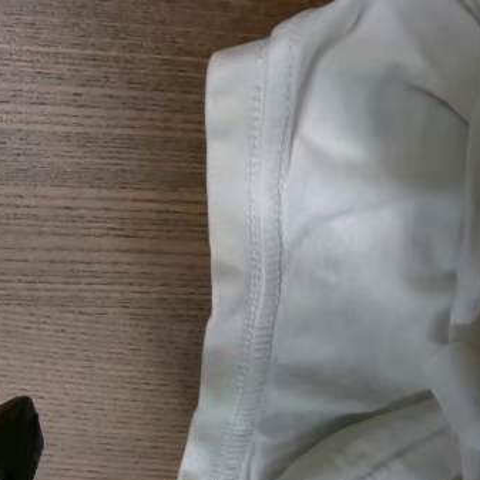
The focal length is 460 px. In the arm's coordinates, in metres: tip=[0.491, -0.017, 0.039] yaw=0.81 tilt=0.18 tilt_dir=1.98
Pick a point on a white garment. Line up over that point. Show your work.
White garment: at (467, 225)
Going straight down, the gripper lands at: (253, 325)
Gap right in the picture: about 0.059 m
Gap up in the picture: about 0.032 m
Picture right, in the arm's axes = (cos(yaw), sin(yaw)) = (cos(0.81), sin(0.81)) = (0.689, 0.724)
Picture up, in the arm's axes = (-sin(yaw), cos(yaw)) = (-0.724, 0.689)
Move = gap right * picture right + gap up * picture up = 0.059 * (0.689, 0.724) + 0.032 * (-0.724, 0.689) = (0.017, 0.065) m
Goal = tip + move = (0.491, -0.017) + (0.017, 0.065) = (0.508, 0.048) m
Distance to move = sqrt(0.017^2 + 0.065^2) = 0.067 m
Lined up to begin with (within 0.02 m)? 0.067 >= 0.02, so no
